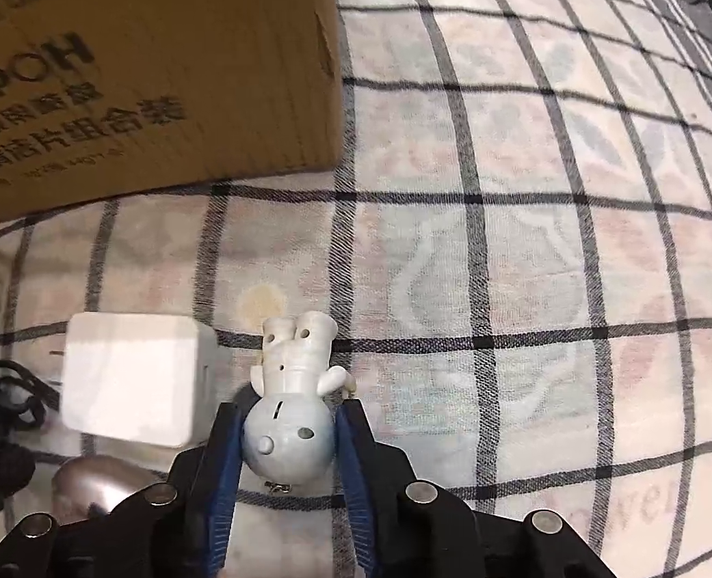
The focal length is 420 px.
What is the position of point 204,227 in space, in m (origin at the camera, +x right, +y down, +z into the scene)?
(-0.060, -0.025, 0.159)

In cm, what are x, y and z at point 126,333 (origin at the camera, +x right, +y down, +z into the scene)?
(-7.7, 1.5, 12.6)

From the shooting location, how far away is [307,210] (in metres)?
0.162

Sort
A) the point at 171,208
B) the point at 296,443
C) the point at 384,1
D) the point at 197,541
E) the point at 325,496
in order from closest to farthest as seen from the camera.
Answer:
the point at 197,541 < the point at 296,443 < the point at 325,496 < the point at 171,208 < the point at 384,1

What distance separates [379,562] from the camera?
63 mm

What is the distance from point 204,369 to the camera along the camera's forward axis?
0.134m

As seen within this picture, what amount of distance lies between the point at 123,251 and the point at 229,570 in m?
0.137

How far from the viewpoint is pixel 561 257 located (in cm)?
15.9

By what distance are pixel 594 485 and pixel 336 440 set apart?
0.111m

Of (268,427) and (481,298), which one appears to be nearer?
(268,427)

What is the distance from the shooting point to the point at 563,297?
6.09 inches

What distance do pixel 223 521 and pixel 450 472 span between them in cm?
8.9

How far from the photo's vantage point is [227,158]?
14.3 cm

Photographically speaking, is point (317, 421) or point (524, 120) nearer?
point (317, 421)

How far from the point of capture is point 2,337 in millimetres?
146

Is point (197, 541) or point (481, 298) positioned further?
point (481, 298)

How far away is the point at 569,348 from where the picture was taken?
150mm

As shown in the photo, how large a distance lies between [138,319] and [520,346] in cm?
13.7

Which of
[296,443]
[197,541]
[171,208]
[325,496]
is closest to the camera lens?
[197,541]

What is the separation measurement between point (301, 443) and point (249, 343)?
0.054 meters

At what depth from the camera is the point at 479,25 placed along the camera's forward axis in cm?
19.2

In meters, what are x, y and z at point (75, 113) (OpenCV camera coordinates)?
(-0.082, -0.055, 0.099)

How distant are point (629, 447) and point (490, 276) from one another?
96 mm
